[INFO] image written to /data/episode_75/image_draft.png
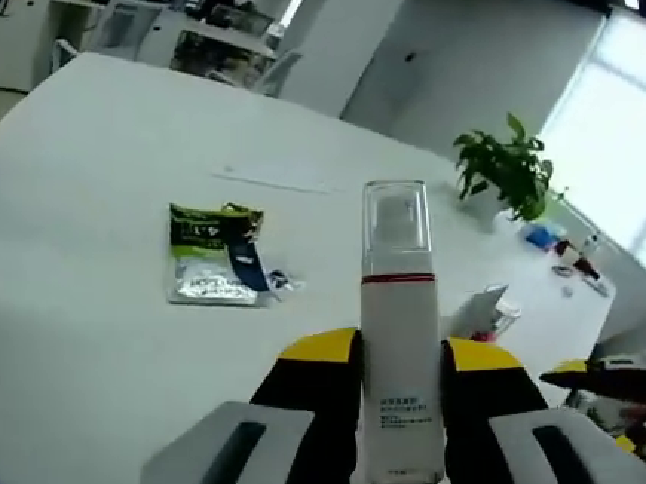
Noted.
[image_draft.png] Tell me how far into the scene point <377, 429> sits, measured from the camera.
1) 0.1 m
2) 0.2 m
1
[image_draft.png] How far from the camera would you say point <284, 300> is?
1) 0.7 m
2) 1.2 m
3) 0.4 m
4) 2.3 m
3
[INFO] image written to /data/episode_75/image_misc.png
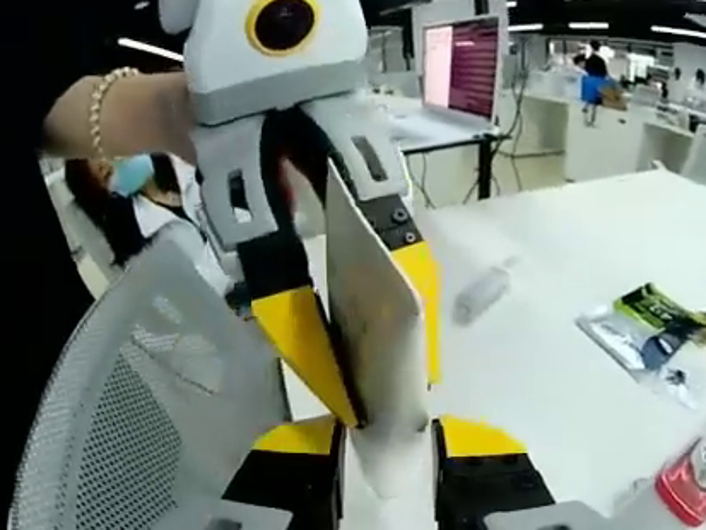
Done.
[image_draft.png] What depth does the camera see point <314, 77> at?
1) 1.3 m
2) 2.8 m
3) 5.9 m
2
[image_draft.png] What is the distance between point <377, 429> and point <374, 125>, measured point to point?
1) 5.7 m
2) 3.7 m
2
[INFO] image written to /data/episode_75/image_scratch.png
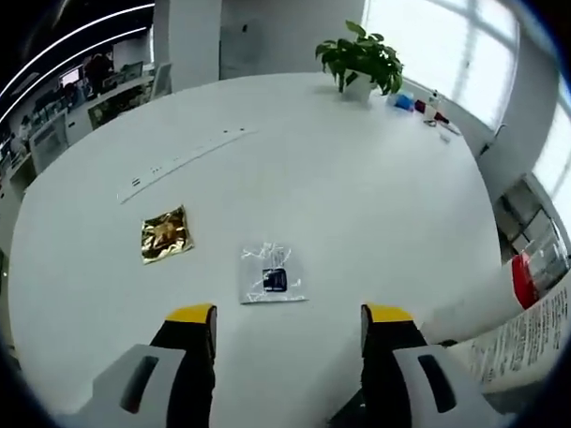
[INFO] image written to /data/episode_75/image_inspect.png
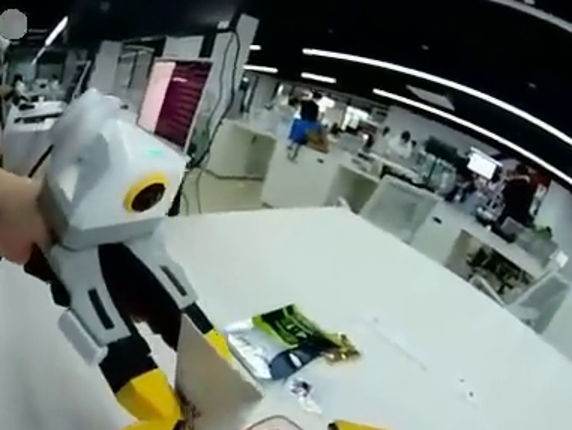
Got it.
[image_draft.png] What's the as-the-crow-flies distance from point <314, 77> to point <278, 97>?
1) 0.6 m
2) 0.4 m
2
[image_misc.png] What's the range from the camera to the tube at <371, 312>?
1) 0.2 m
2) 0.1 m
2
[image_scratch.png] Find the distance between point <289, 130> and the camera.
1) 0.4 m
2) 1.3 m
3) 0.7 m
1
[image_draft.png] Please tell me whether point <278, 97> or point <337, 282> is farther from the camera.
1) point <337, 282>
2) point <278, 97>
2
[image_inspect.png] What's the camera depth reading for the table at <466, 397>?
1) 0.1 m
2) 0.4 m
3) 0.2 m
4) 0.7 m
2
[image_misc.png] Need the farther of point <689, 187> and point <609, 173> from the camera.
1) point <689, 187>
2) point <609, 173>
2
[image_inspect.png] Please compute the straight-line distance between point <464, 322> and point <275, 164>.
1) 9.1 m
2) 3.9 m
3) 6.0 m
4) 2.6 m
4
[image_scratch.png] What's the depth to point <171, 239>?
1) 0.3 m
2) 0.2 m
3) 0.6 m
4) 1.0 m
2
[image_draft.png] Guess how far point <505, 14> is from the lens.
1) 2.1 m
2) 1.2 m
1
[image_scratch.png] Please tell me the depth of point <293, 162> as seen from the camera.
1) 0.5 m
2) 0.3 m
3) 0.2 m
2
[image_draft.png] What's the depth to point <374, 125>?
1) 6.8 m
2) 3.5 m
2
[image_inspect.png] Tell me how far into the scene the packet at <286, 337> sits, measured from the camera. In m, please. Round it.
0.4 m.
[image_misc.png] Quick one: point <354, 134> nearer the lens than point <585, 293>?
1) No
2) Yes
2
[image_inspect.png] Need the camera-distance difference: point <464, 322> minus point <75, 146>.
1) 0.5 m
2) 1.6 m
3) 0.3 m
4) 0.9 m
1
